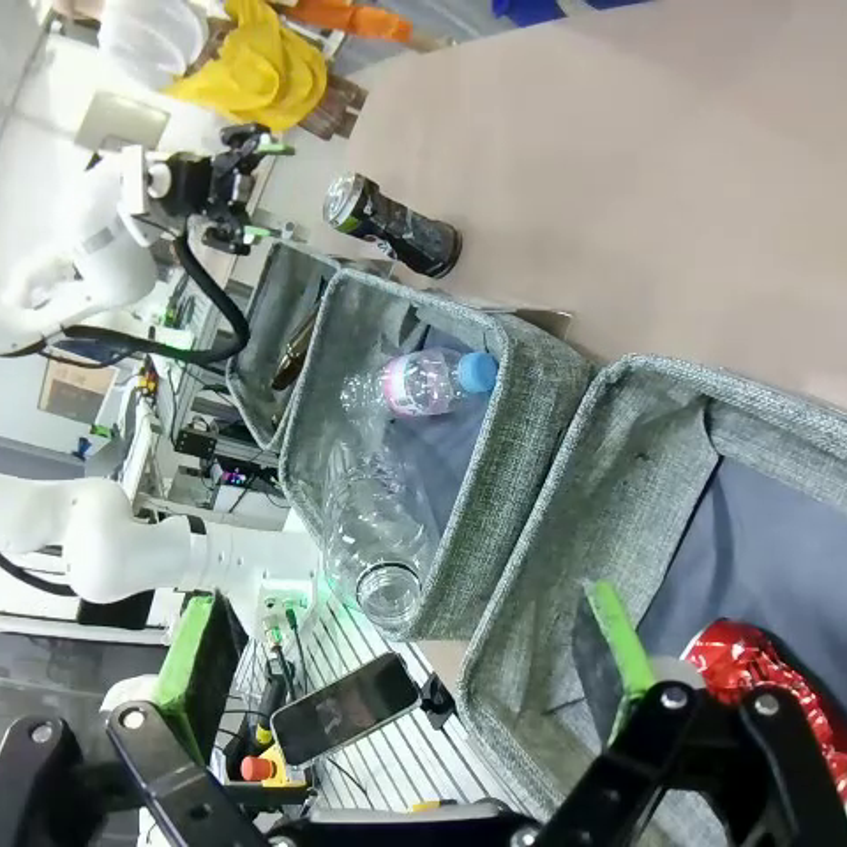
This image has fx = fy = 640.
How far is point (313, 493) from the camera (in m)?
0.62
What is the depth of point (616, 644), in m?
0.11
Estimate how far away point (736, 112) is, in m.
0.35
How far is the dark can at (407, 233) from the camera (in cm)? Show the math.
Real size ≈ 13.9 cm
Opposite edges: (329, 191), (455, 259)
Size in the image = √((455 - 329)² + (259 - 191)²) = 143 px
Distance = focal length · real size / size in the image = 640 · 13.9 / 143 = 62.2 cm
